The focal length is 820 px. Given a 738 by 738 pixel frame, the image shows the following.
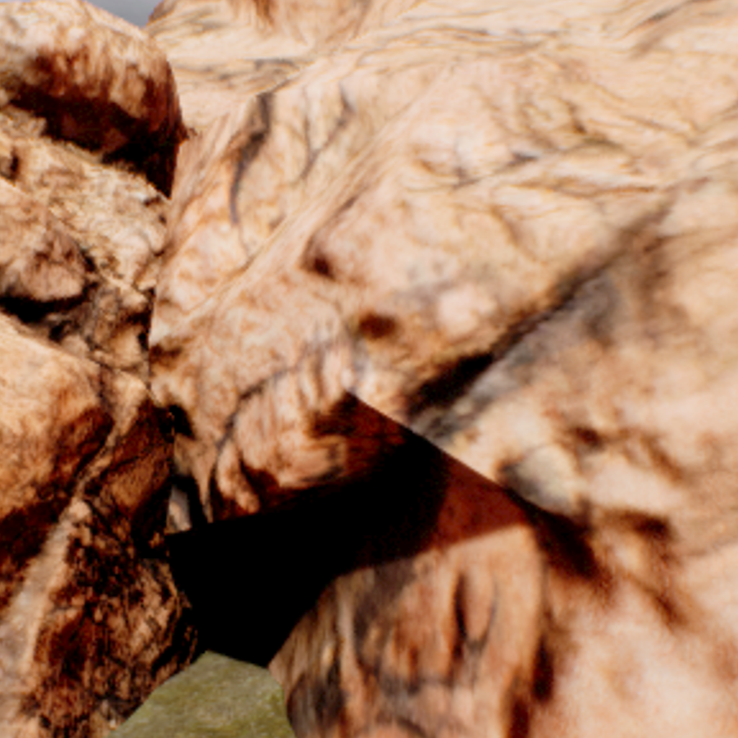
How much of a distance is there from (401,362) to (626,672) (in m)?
3.34

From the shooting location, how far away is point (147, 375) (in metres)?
11.7

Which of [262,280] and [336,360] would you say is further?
[262,280]

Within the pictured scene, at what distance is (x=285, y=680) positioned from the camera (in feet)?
38.2

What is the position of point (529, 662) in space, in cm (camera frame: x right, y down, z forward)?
(118, 226, 632)

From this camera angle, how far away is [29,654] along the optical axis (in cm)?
921

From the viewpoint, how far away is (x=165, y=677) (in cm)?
1224

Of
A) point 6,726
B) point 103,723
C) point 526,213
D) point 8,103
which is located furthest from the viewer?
point 8,103

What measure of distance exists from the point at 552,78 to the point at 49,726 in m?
9.49

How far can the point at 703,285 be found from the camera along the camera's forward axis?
6.32 meters

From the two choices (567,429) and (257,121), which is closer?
(567,429)

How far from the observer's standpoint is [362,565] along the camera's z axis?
9647mm

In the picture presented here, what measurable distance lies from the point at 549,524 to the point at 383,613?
3.03 meters

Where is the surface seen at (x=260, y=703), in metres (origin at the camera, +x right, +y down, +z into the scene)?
(-1.60, 4.87, 11.37)

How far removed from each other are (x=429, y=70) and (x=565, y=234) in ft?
12.2

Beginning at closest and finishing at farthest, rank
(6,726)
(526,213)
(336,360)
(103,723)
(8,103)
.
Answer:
(526,213), (336,360), (6,726), (103,723), (8,103)

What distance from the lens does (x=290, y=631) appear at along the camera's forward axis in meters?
11.5

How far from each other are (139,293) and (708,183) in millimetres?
7387

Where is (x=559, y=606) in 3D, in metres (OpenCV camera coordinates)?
(1.36, 1.77, 6.18)

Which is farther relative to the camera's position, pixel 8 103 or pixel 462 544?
pixel 8 103

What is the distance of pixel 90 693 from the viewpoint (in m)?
10.3

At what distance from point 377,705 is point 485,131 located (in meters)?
5.97

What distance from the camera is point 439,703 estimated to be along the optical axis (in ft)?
24.0
